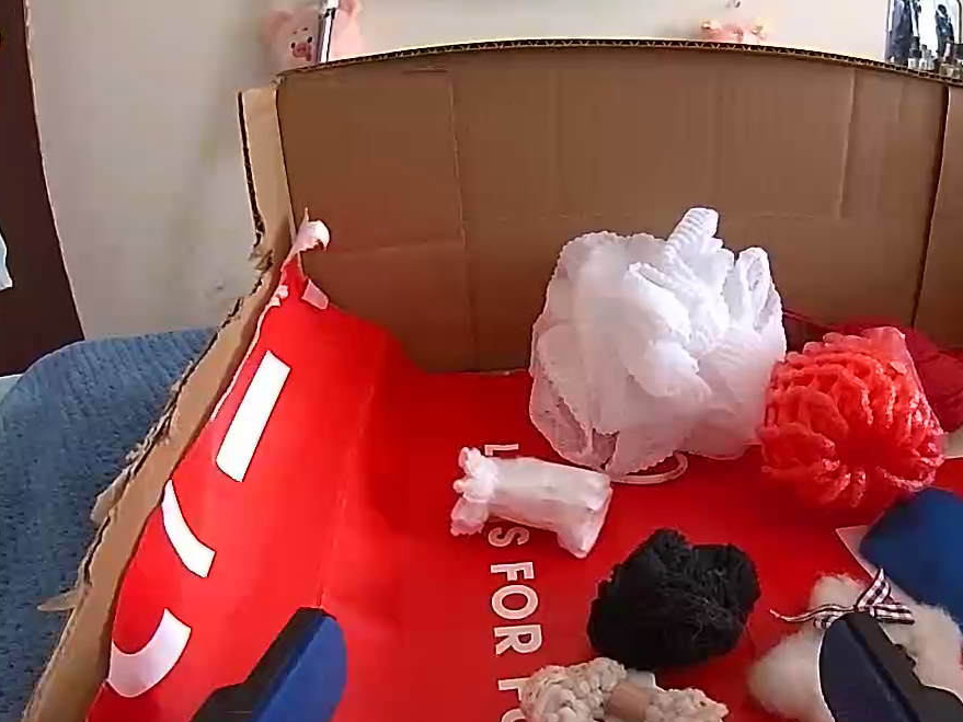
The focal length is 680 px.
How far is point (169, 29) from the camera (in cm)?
92.3
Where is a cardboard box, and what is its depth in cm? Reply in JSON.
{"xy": [898, 194], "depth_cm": 26.9}
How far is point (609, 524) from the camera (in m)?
0.212
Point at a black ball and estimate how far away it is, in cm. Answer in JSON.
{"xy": [679, 605], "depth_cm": 14.8}
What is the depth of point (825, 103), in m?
0.243
